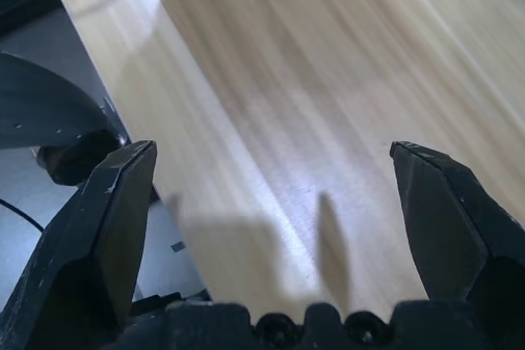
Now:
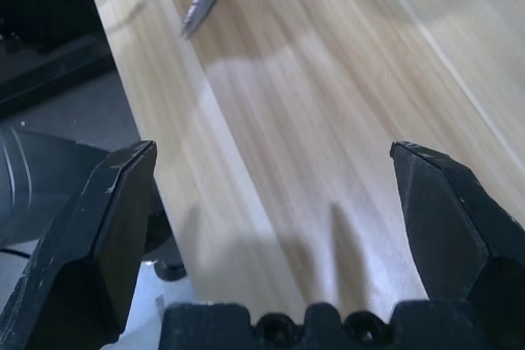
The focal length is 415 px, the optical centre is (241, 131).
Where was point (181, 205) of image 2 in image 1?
[111, 66]
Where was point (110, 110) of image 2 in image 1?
[42, 59]
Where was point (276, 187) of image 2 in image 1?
[202, 41]
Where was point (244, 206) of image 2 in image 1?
[173, 60]
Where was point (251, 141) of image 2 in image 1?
[175, 3]
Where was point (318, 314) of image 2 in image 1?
on the gripper
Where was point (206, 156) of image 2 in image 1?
[132, 20]
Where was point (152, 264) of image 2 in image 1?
hidden
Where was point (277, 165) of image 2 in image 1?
[202, 22]
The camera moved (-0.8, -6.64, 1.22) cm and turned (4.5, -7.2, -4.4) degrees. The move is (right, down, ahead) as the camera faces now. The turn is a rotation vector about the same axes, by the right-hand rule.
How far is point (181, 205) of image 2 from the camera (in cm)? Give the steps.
Match in image 1: (111, 66)
Lens distortion: small
Corrected for the turn = (111, 66) rotated by (-4.5, 7.2, 4.4) degrees = (171, 93)
Disparity in y = 93 - 205 = -112 px
Pixels from centre = 93 - 131 = -38 px
Depth = (focal length * move down - pixels from centre * move ahead) / disparity = (415 * (-6.64) - (-38) * 1.22) / (-112) = (-2755.6 - (-46.36)) / (-112) = -2709.24 / (-112) = 24.2 cm
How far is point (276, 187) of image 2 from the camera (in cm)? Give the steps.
Match in image 1: (202, 41)
Lens distortion: small
Corrected for the turn = (202, 41) rotated by (-4.5, 7.2, 4.4) degrees = (260, 74)
Disparity in y = 74 - 187 = -113 px
Pixels from centre = 74 - 131 = -57 px
Depth = (focal length * move down - pixels from centre * move ahead) / disparity = (415 * (-6.64) - (-57) * 1.22) / (-113) = (-2755.6 - (-69.54)) / (-113) = -2686.06 / (-113) = 23.8 cm
